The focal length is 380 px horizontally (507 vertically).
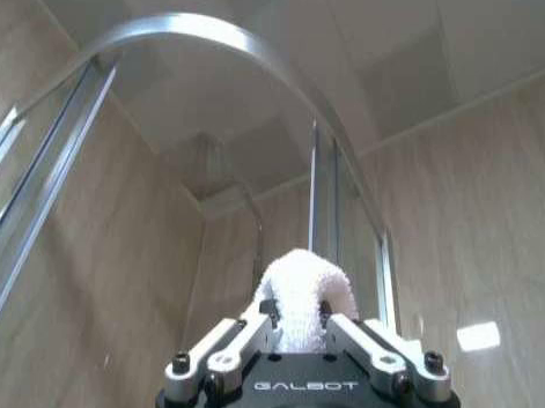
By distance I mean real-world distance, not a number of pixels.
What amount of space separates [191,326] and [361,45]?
95.1 centimetres

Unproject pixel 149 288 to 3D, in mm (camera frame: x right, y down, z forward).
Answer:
(-436, 222, 1319)

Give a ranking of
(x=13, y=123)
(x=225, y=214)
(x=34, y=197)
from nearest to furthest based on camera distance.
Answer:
(x=34, y=197) < (x=13, y=123) < (x=225, y=214)

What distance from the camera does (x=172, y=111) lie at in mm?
1337

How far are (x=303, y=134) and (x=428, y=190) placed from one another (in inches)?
17.41

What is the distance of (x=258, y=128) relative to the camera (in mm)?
1342

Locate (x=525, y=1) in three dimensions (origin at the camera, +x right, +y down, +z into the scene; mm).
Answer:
(704, -423, 1011)

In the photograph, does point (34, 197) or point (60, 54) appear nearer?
point (34, 197)

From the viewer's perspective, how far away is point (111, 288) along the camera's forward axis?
3.902ft

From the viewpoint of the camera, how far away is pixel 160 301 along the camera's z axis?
134.8 cm

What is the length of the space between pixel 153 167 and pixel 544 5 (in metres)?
1.341

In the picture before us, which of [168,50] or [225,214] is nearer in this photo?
[168,50]

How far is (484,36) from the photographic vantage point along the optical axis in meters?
1.075

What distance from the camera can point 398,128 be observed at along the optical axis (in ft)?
4.225

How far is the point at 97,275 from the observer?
1159 mm

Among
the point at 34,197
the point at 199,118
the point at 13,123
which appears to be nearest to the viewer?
the point at 34,197

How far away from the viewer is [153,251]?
137.1 cm

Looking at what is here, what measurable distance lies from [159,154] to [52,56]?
0.444 metres

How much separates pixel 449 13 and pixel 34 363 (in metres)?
1.326

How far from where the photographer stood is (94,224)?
1185 millimetres

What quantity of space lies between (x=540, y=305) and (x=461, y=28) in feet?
1.988

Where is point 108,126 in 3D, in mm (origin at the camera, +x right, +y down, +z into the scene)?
(-585, -207, 1309)
